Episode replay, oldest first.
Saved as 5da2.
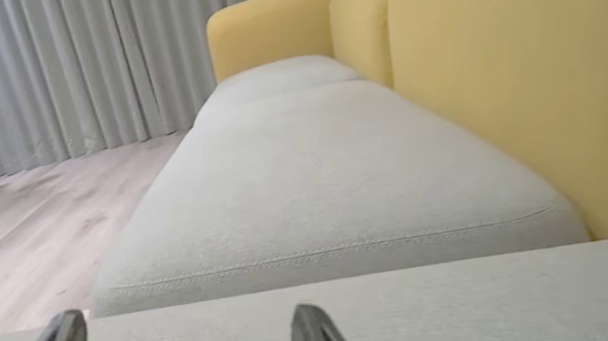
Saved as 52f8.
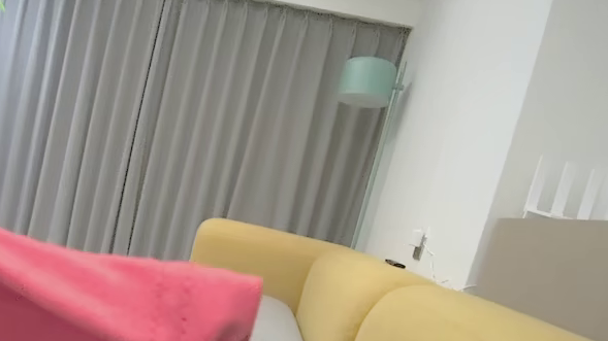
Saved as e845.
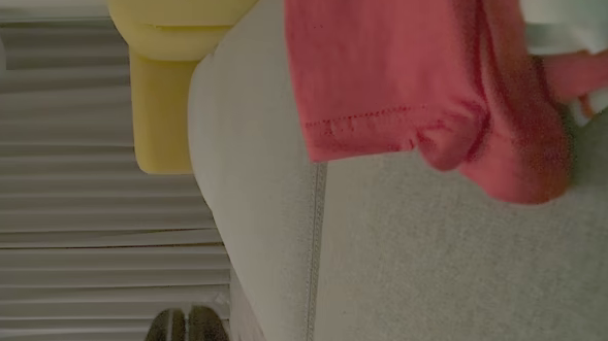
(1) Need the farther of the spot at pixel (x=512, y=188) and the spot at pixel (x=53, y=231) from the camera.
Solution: spot at pixel (x=53, y=231)
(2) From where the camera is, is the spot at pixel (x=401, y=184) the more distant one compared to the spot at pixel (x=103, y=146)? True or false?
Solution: false
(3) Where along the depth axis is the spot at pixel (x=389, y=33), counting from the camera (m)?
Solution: 0.20
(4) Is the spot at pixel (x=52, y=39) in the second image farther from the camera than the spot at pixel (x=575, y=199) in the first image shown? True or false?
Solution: true
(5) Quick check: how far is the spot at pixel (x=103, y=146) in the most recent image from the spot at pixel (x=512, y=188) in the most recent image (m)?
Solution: 3.69
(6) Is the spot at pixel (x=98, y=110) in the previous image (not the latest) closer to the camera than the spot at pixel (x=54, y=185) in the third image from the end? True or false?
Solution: false
